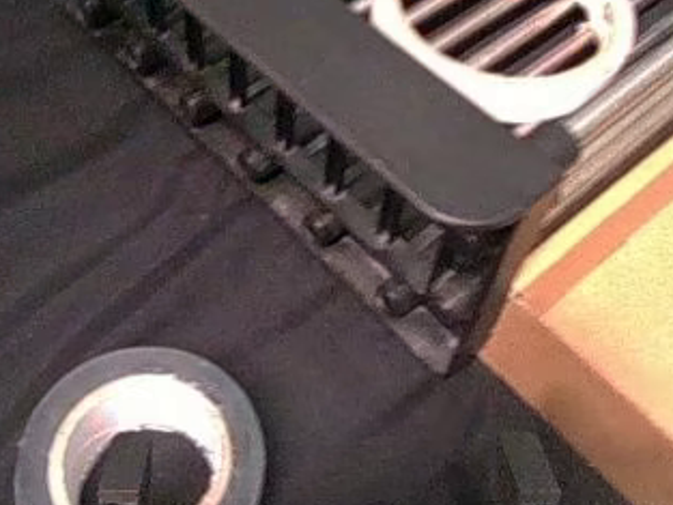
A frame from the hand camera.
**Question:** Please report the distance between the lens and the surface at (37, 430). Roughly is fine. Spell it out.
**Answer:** Eight inches

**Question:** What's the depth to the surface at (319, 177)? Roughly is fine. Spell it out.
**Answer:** Ten inches

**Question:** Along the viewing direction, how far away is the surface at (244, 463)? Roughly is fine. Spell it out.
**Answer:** Eight inches

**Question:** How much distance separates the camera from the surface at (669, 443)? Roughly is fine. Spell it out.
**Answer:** Eight inches

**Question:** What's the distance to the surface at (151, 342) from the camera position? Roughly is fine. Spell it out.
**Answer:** Ten inches

